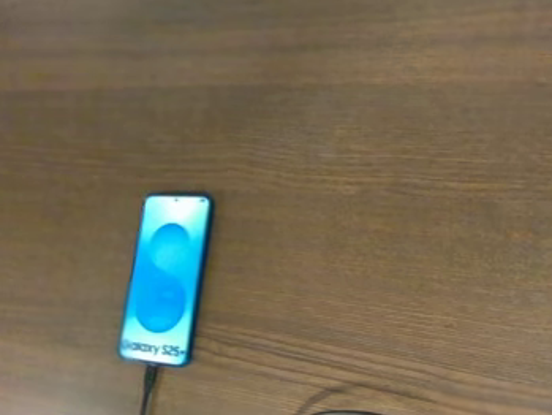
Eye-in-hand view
* **the phone at 165,289 long side:** 15.7 centimeters.
* **the phone at 165,289 depth (from camera):** 47.3 centimeters.
